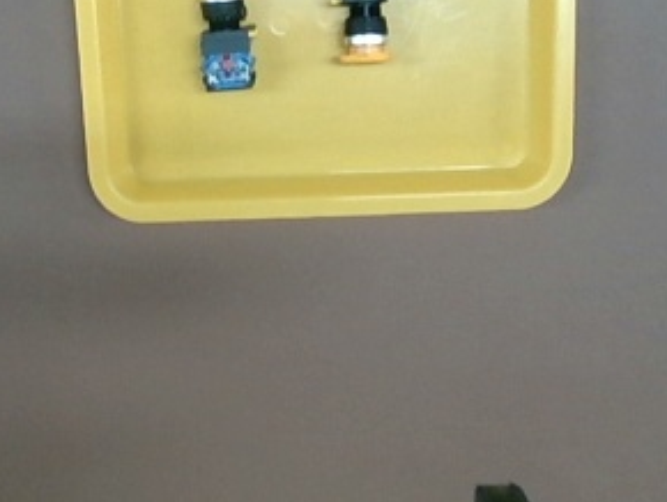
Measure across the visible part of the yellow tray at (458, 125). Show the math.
Real size ≈ 33.3 cm
Edge pixels: (78, 23), (573, 7)
Size in pixels = √((573 - 78)² + (23 - 7)²) = 495 px
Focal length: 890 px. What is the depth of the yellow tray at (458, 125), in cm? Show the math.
Distance from the camera = focal length · real size / size in pixels = 890 · 33.3 / 495 = 59.9 cm
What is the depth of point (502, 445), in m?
0.67
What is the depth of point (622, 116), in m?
0.63
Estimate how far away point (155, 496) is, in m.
0.69
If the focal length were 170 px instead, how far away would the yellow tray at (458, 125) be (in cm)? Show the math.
Distance from the camera = focal length · real size / size in pixels = 170 · 33.3 / 495 = 11.4 cm
